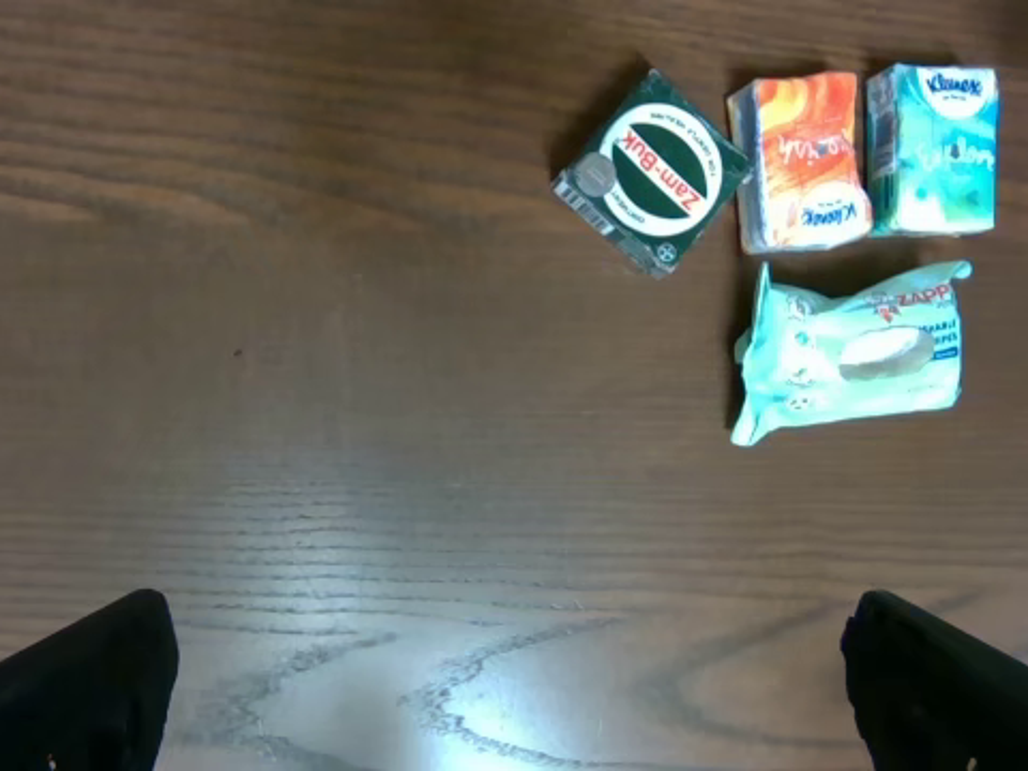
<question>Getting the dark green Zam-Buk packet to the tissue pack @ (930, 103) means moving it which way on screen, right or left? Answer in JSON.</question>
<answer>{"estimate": "right"}</answer>
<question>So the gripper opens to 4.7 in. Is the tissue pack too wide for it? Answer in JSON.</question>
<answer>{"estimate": false}</answer>
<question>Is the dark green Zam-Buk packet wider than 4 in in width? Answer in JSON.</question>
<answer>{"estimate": false}</answer>
